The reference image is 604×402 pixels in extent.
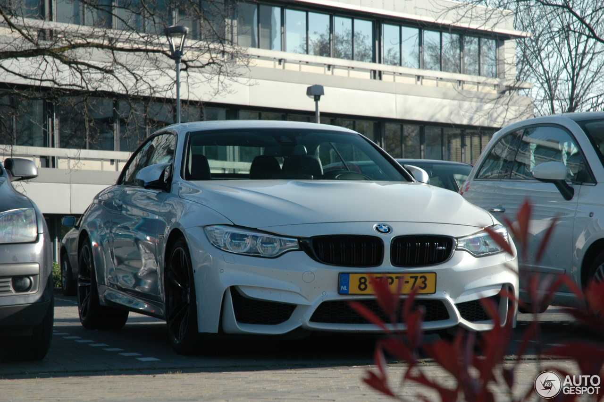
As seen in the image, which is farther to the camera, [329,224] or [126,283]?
[126,283]

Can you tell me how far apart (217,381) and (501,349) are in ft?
10.8

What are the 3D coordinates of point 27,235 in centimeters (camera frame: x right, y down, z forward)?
(-171, 21, 489)

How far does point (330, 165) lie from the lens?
20.5 feet

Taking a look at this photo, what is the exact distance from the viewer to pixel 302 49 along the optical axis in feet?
104

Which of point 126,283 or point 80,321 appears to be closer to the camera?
point 126,283

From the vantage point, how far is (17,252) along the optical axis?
481 cm

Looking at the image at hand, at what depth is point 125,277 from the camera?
248 inches

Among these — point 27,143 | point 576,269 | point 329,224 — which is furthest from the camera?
point 27,143

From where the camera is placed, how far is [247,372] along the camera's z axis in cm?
464

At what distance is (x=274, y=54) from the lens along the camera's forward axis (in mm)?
30344

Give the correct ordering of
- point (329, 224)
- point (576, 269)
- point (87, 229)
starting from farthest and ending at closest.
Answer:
point (87, 229), point (576, 269), point (329, 224)

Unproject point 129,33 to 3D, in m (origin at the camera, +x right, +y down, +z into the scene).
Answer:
(-3.82, -3.71, 17.42)

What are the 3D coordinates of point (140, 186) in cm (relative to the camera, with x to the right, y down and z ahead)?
(-133, -12, 649)

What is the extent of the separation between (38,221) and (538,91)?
2034 cm

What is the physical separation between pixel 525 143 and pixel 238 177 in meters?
2.68

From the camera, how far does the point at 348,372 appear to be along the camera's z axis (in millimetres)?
4633

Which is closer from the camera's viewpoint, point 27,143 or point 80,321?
point 80,321

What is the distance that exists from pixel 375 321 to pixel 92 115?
2739cm

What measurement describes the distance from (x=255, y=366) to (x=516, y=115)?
101ft

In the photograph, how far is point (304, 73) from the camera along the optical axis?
30.7 m

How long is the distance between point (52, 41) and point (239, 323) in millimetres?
12932

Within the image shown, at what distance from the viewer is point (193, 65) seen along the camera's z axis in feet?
59.4
